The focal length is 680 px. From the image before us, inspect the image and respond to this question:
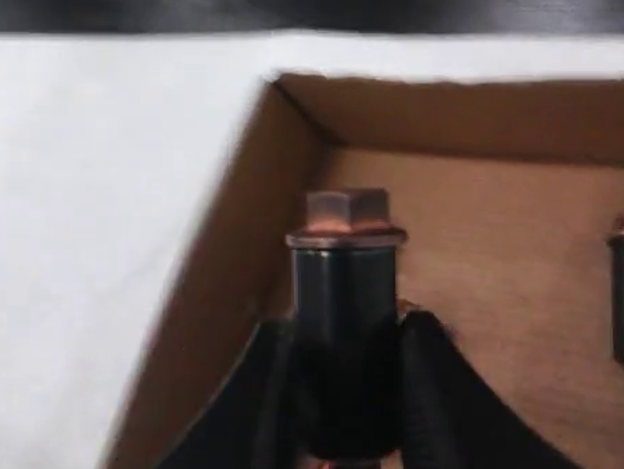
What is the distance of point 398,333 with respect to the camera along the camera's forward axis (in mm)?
114

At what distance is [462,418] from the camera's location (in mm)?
90

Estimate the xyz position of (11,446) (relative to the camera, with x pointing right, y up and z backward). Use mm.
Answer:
(-107, -75, -257)

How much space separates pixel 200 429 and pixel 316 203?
0.041 meters

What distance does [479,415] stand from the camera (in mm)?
90

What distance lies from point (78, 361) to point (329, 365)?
0.176m

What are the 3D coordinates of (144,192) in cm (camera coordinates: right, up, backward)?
(-6.7, 1.7, -27.6)

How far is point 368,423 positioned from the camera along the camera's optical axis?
0.110 meters

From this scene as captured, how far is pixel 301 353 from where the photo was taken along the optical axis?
11.3 cm

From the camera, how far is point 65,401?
0.838 ft

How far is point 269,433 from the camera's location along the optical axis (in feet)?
0.315

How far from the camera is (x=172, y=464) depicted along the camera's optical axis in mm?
85

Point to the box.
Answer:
(506, 107)
